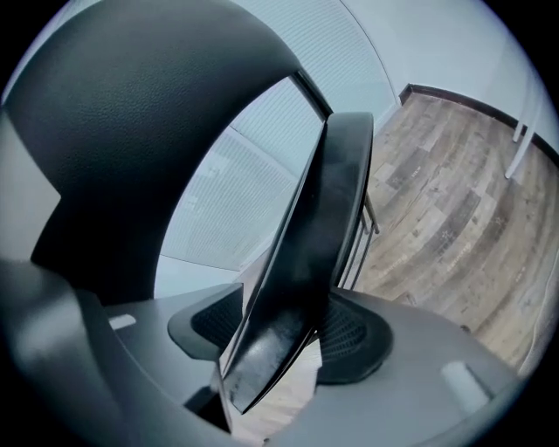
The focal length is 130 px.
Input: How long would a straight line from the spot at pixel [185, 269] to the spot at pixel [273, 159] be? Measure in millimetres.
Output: 1325
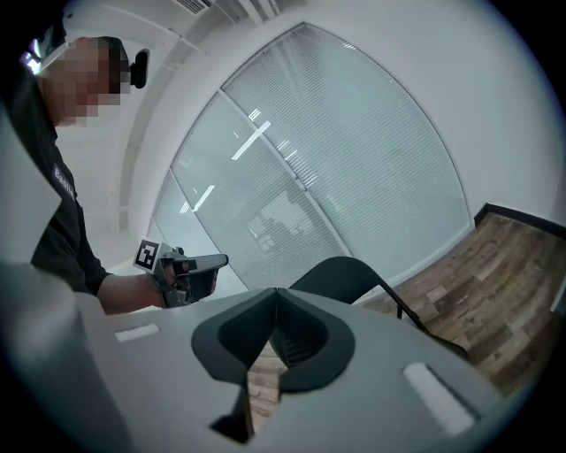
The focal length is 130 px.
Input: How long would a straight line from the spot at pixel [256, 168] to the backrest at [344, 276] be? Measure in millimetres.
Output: 975
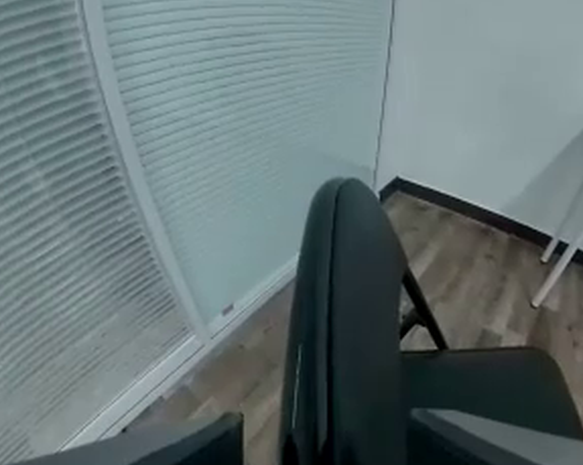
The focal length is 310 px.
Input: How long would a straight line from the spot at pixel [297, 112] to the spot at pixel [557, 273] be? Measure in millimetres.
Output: 1137
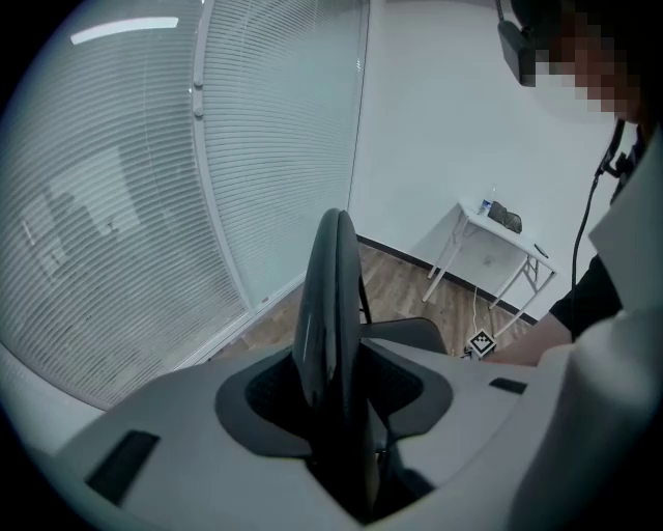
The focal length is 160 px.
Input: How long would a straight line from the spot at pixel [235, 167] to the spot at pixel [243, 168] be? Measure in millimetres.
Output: 38
